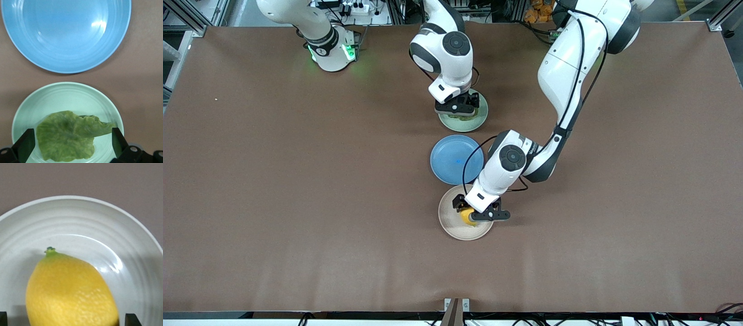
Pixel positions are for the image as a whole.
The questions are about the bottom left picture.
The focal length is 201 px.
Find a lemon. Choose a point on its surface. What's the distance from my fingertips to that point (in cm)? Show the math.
Where the fingertips would meet: at (66, 322), depth ≈ 16.4 cm
Lemon: at (72, 304), depth ≈ 12.0 cm
Forward = object depth - fingertip depth = 12.0 - 16.4 = -4.4 cm
Right of the fingertips ≈ 0.6 cm
Down from the fingertips ≈ -2.8 cm
Distance = sqrt(forward^2 + right^2 + down^2) = sqrt((-4.4)^2 + 0.6^2 + (-2.8)^2) = 5.2 cm
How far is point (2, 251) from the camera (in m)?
0.159
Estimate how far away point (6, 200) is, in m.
0.173
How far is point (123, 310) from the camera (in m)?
0.194
